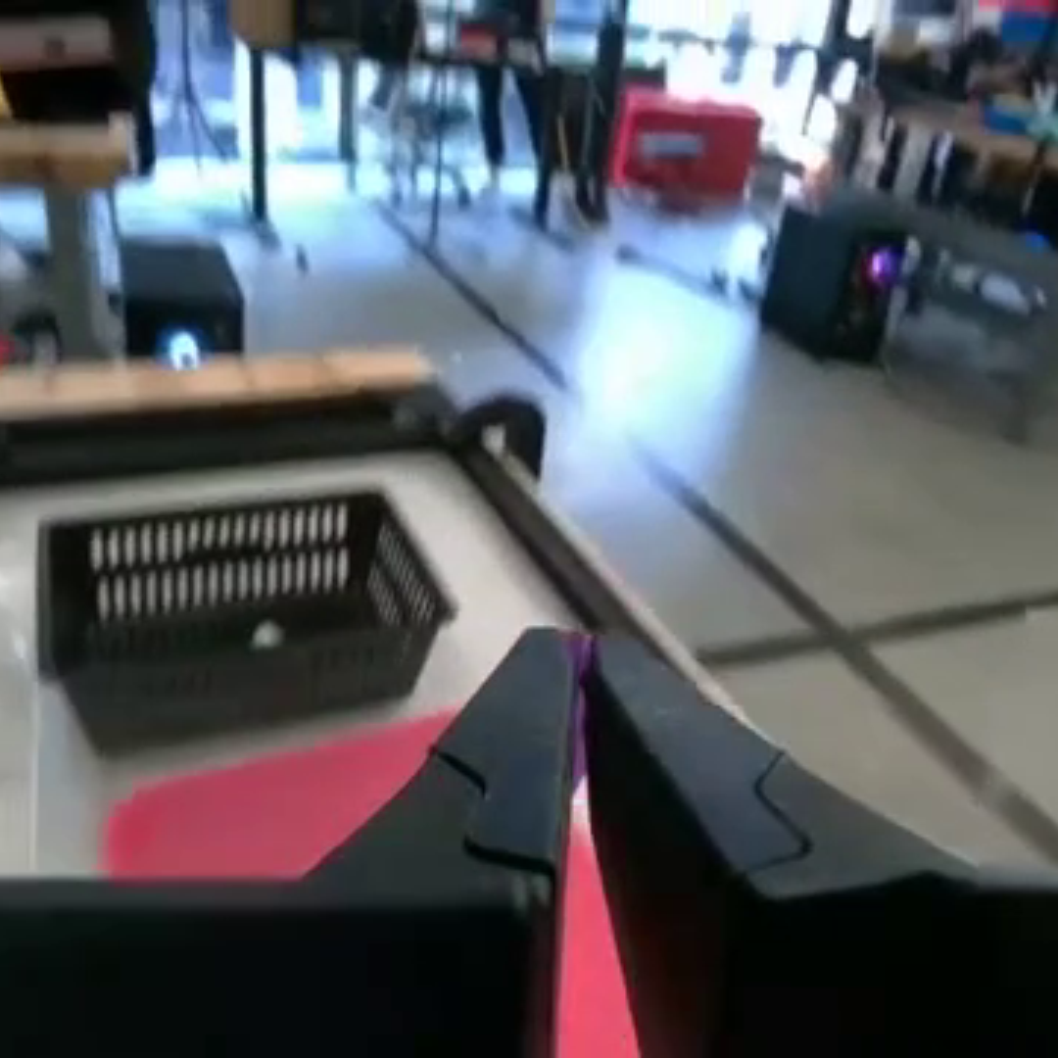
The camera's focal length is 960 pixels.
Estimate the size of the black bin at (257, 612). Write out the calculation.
True size ~ 15.5 cm
Opposite edges: (42, 640), (449, 601)
Size in pixels = sqrt((449 - 42)**2 + (640 - 601)**2) = 409 px
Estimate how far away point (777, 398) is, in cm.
310.2
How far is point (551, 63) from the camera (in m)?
4.33
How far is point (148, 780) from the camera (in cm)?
36.2
